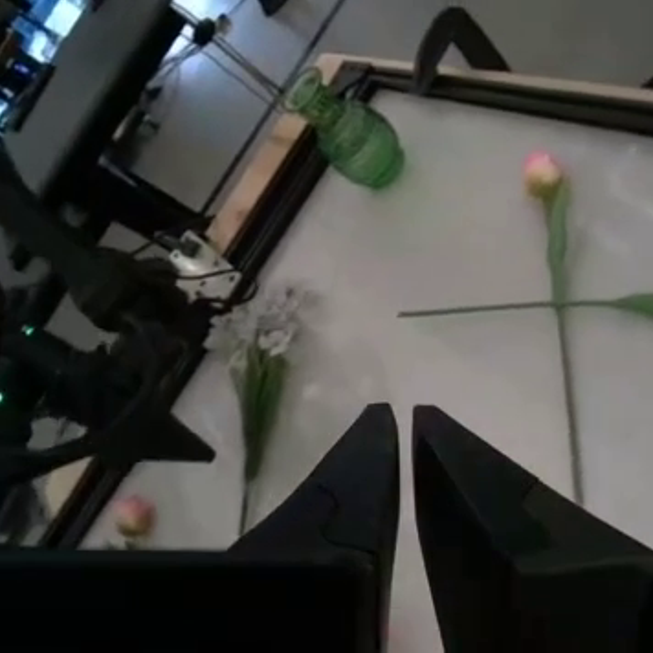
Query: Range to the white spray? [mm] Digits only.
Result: 661
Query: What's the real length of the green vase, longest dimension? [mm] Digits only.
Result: 138
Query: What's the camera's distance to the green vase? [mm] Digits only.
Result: 587
